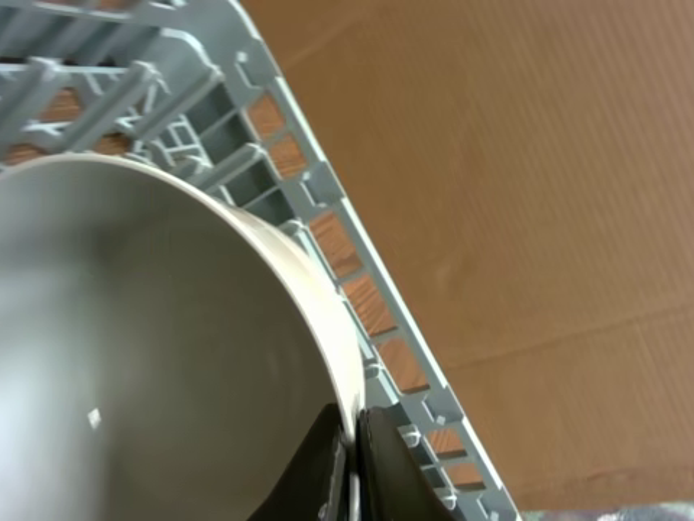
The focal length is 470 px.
Q1. Please tell me whether pixel (508, 362) or pixel (125, 271) is farther from the camera. Answer in a sentence.
A1. Of pixel (508, 362) and pixel (125, 271), the one with the larger depth is pixel (508, 362).

Q2. Say whether pixel (512, 49) sits closer to the lens than pixel (268, 200) does. Yes or no?
A2. no

Q3. From this vantage point, how far off is pixel (620, 361)? I need it in mm. Answer in a sentence.
A3. The distance from the camera to pixel (620, 361) is 461 millimetres.

Q4. Quick one: depth of pixel (681, 42)? I need it in mm. Answer in a sentence.
A4. The range from the camera to pixel (681, 42) is 361 millimetres.

Q5. Distance of pixel (665, 227) from the lens? I need it in mm. Answer in a sentence.
A5. In this image, the depth of pixel (665, 227) is roughly 407 millimetres.

